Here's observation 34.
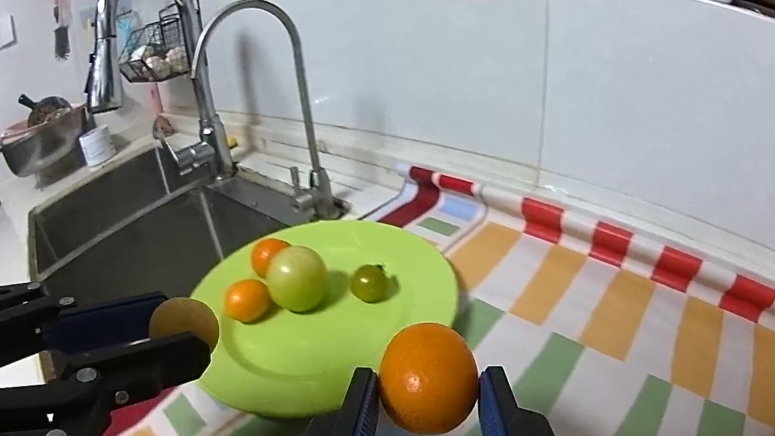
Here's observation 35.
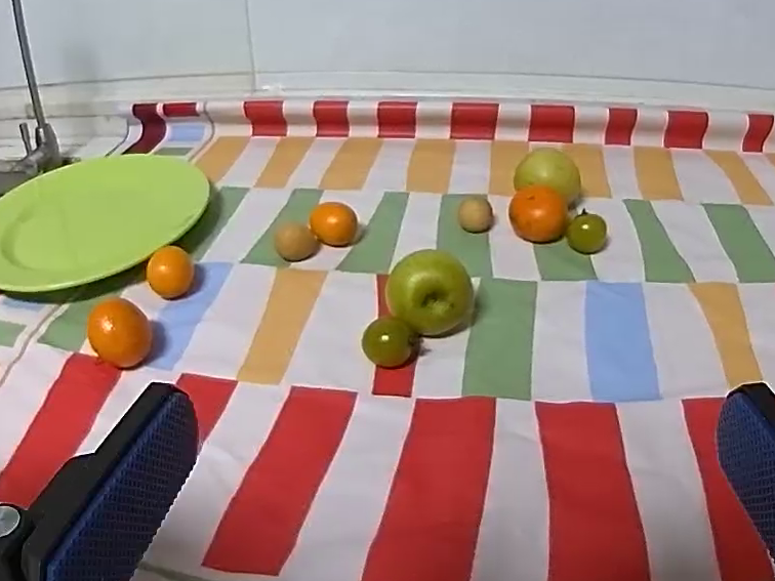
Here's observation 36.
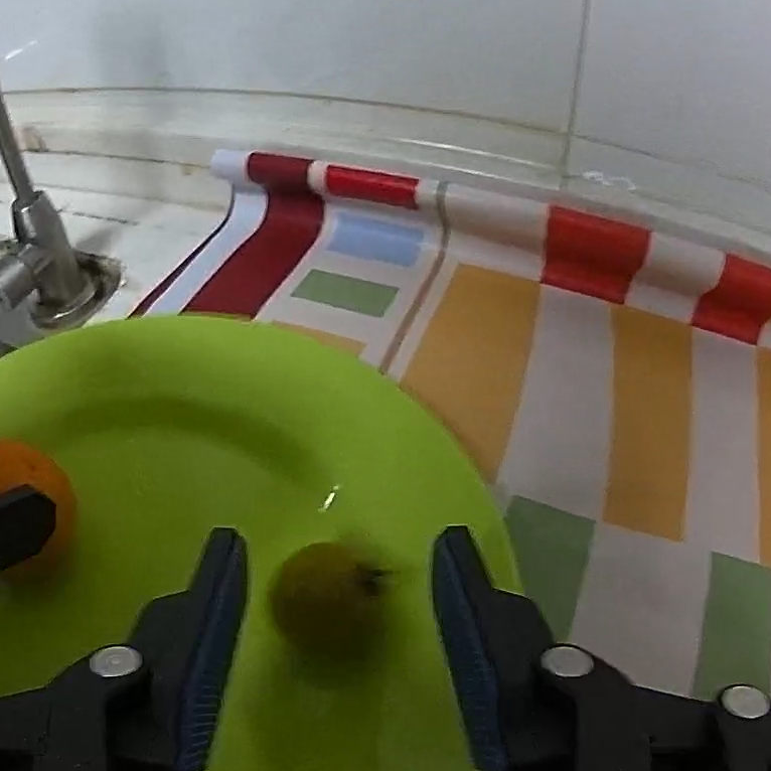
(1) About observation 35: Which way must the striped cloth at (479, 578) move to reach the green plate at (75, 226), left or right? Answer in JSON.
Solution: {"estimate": "left"}
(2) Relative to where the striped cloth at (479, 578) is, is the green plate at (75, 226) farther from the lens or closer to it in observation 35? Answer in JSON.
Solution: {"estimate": "farther"}
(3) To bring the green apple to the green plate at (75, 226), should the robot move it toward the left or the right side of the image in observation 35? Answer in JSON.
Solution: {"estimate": "left"}
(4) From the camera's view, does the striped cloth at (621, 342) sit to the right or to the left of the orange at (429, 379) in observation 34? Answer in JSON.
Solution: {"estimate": "right"}
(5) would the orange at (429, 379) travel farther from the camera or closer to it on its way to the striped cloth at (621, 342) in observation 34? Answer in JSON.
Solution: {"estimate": "farther"}
